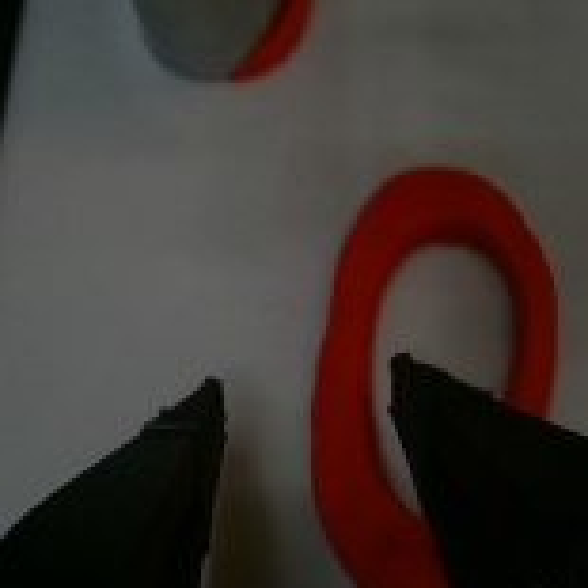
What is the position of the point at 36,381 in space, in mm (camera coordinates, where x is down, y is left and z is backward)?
(20, 80, -182)

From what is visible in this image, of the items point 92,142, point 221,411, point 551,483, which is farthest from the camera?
point 92,142

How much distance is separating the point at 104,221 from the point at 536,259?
0.14 metres

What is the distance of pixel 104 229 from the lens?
7.91 inches

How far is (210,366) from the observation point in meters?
0.18

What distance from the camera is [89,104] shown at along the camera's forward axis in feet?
0.72

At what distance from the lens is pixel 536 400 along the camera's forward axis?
165 mm

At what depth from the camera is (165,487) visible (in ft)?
0.31

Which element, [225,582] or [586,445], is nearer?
[586,445]

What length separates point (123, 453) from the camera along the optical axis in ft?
0.34

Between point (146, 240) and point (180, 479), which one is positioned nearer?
point (180, 479)

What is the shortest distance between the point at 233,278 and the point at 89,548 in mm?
119

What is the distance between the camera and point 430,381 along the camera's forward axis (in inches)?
4.97

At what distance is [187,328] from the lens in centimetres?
18.8

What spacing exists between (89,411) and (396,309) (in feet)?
0.32

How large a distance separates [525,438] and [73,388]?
13.5 centimetres

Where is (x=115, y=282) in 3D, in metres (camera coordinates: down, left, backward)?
(-0.003, 0.058, -0.194)

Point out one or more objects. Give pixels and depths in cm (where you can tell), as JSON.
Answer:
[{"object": "soft red dough ring", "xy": [388, 555]}, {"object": "white cutting board", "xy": [115, 229], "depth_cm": 20.1}]
